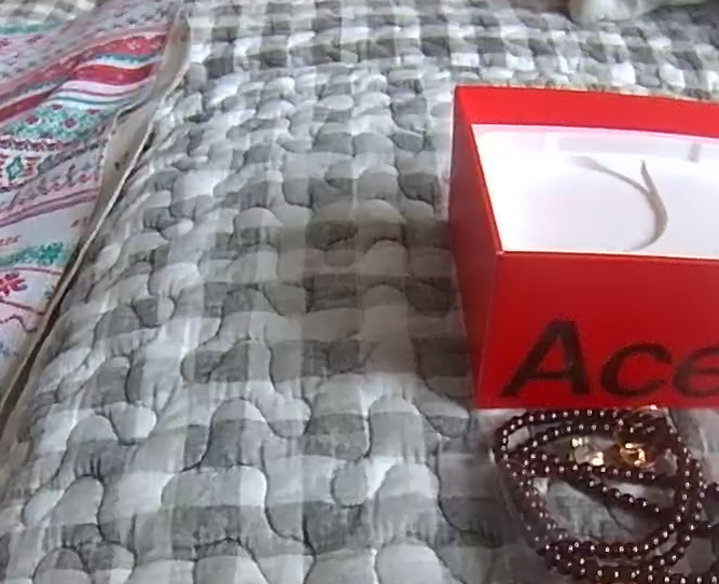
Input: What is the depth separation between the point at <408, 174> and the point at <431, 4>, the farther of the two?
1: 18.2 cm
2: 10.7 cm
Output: 1: 18.2 cm
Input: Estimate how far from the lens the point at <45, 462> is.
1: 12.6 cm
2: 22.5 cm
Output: 2: 22.5 cm
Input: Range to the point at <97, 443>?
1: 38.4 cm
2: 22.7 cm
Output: 2: 22.7 cm
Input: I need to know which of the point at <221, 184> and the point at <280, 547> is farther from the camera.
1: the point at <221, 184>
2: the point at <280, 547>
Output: 1: the point at <221, 184>
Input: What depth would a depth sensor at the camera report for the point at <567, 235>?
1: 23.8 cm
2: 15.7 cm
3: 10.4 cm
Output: 1: 23.8 cm
